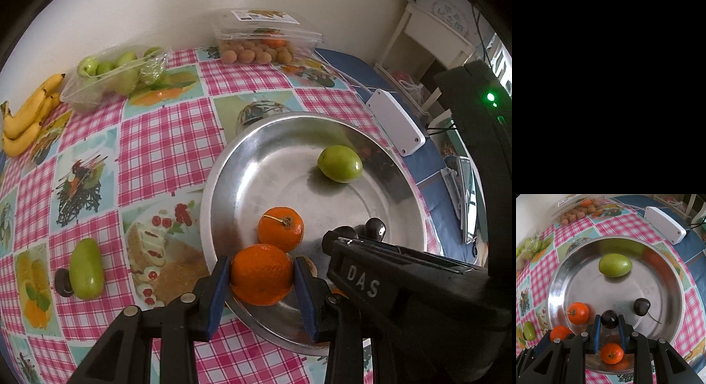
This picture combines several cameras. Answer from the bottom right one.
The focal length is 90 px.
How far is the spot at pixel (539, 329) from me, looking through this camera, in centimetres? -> 16.1 centimetres
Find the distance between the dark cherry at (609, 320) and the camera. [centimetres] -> 10.9 centimetres
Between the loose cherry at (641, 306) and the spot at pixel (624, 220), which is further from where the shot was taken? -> The spot at pixel (624, 220)
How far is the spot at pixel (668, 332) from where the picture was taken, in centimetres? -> 10.6 centimetres
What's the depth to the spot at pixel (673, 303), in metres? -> 0.118 metres
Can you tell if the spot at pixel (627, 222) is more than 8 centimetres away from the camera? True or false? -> True
